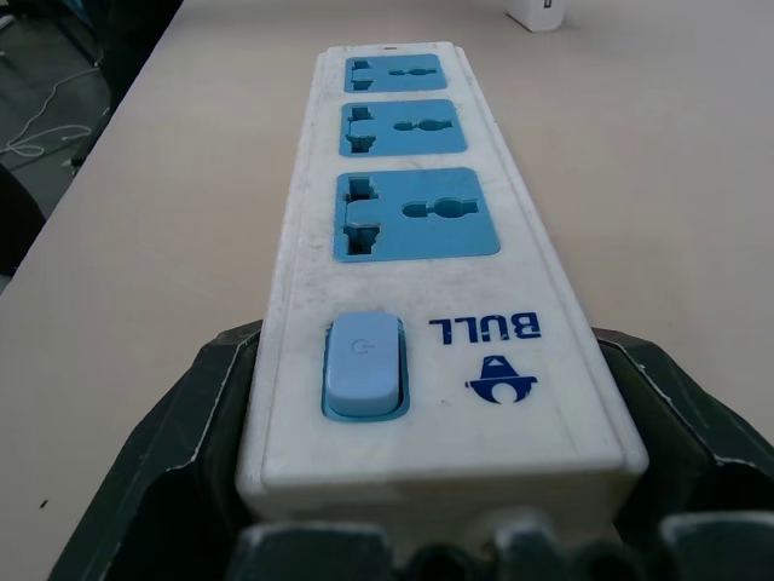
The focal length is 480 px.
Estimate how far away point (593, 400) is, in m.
0.067
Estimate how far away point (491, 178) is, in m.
0.110
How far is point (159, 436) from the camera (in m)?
0.061
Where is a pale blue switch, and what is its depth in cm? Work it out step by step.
Location: (362, 364)
Endpoints: (364, 311), (364, 419)
Size in pixels = 419 − 311 = 108 px
True size ≈ 1.6 cm
Depth = focal length × true size / size in pixels = 480 × 1.6 / 108 = 7.1 cm
